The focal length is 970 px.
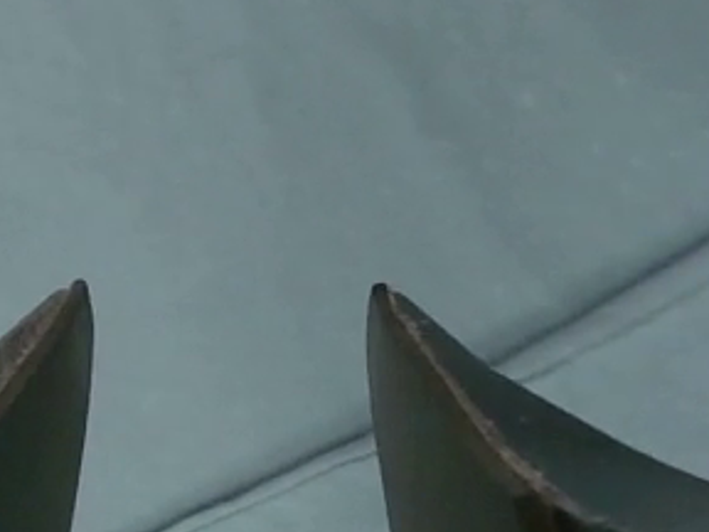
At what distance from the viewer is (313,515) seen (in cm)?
32.2

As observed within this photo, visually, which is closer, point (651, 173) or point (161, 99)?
point (651, 173)

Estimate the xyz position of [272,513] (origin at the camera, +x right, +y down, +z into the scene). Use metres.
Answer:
(-0.028, 0.082, 0.327)

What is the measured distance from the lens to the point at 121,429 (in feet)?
1.117

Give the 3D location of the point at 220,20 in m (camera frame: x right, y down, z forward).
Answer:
(-0.042, -0.077, 0.296)

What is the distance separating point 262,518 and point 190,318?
2.78 inches

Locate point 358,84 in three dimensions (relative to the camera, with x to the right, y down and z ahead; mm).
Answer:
(1, -54, 286)

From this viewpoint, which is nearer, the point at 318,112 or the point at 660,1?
the point at 660,1

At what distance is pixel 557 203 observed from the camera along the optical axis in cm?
27.6

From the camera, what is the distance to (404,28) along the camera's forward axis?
278 mm

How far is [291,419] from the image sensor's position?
1.041 feet

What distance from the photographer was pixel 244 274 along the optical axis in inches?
12.26

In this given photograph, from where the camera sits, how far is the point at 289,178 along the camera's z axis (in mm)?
300

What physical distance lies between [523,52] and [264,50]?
0.256ft

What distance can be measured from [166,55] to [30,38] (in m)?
0.054

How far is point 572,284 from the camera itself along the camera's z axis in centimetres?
28.0

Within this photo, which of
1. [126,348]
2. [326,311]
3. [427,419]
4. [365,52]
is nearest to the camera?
[427,419]

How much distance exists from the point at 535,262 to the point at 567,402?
0.041 metres

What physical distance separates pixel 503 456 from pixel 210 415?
0.817 ft

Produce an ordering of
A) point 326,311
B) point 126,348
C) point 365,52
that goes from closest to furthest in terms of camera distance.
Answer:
point 365,52 < point 326,311 < point 126,348

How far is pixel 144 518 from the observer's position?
34.5 cm

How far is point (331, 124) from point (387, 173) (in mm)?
23
